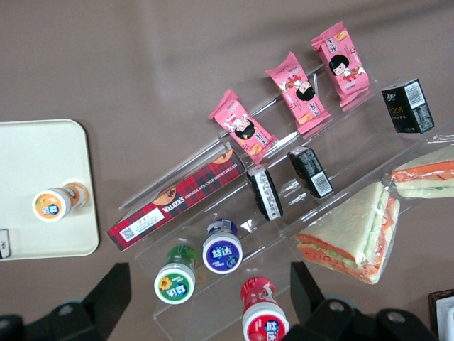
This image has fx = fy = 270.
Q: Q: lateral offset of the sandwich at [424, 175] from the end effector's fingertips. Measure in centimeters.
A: 26 centimeters right
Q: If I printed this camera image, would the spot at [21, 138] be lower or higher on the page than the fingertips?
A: higher
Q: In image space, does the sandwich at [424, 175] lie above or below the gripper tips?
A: above
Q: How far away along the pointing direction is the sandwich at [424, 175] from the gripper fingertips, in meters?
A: about 0.20 meters
